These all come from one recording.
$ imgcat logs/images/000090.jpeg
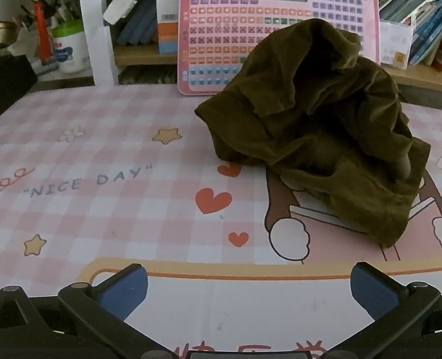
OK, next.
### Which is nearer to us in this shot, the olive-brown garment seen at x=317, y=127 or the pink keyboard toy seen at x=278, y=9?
the olive-brown garment

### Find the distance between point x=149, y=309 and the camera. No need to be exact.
208 mm

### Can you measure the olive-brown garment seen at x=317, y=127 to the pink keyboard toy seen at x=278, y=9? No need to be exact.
237 mm

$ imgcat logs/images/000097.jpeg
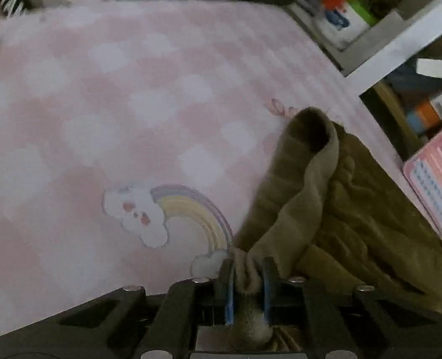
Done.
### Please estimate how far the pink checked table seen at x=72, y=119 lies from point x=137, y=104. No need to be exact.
48 mm

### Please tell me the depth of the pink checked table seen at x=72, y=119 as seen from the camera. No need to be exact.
167 mm

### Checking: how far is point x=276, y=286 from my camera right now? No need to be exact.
105 mm

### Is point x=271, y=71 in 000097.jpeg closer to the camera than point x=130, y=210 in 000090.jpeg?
no

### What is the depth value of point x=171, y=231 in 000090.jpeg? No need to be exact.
263 mm

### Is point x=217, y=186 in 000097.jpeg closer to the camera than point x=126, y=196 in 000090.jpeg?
yes

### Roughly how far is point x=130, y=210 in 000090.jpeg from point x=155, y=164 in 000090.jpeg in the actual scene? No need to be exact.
69 mm

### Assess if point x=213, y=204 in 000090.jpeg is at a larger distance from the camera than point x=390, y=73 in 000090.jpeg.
no

